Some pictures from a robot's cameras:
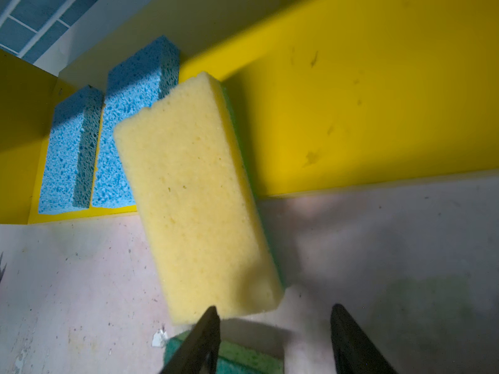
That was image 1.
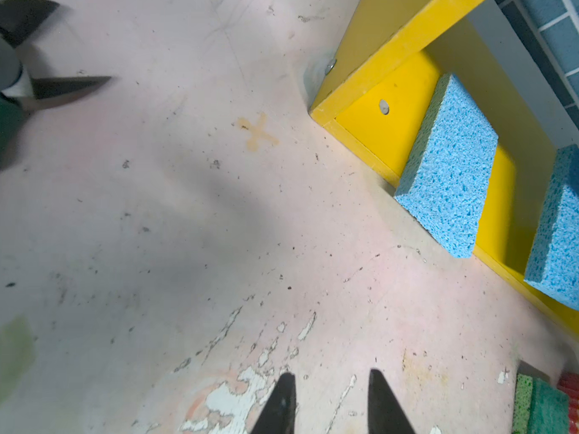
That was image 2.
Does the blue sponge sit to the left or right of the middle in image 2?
Right
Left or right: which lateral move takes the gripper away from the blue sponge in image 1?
Right
